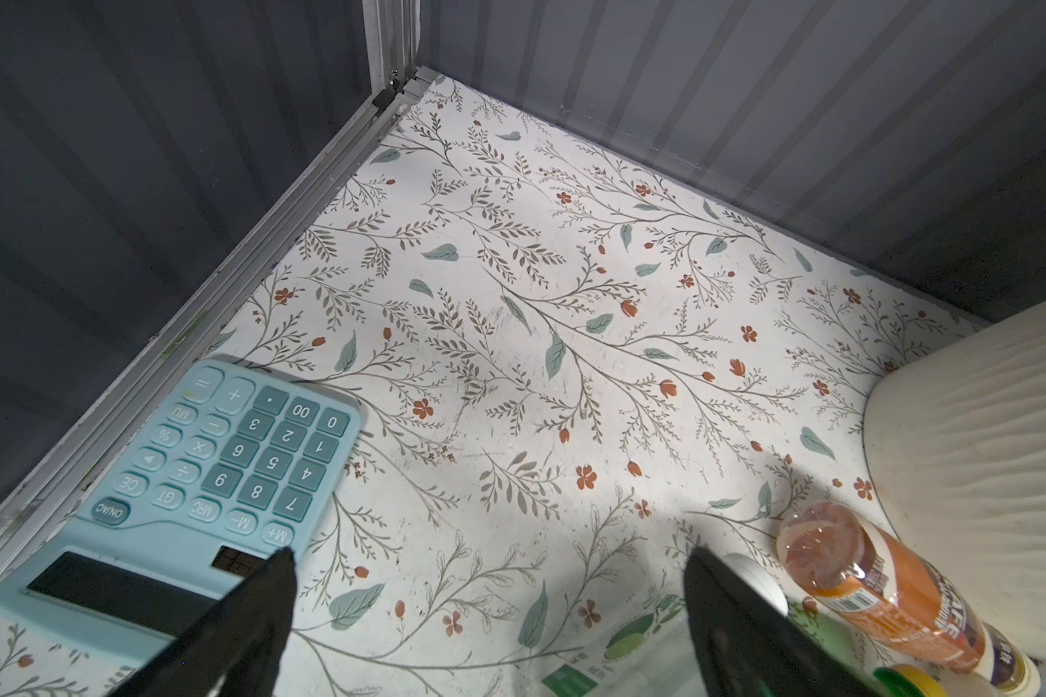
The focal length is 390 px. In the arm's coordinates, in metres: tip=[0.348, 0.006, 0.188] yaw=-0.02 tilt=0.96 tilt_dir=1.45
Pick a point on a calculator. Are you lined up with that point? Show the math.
Calculator: pixel (214, 489)
Where the gripper would land if lowered straight down: (443, 573)
Gap right in the picture ≈ -0.134 m
Gap up in the picture ≈ 0.040 m
Picture right, in the arm's axes = (cos(yaw), sin(yaw)) = (cos(-0.02), sin(-0.02)) = (1.000, -0.020)
Picture up, in the arm's axes = (-sin(yaw), cos(yaw)) = (0.020, 1.000)
Move = gap right × picture right + gap up × picture up = -0.134 × (1.000, -0.020) + 0.040 × (0.020, 1.000) = (-0.133, 0.043) m
New position = tip + move = (0.348, 0.006) + (-0.133, 0.043) = (0.215, 0.049) m
Length of the move = √((-0.133)² + 0.043²) = 0.140 m
Lined up (within 0.02 m)? 0.140 ≥ 0.02, so no
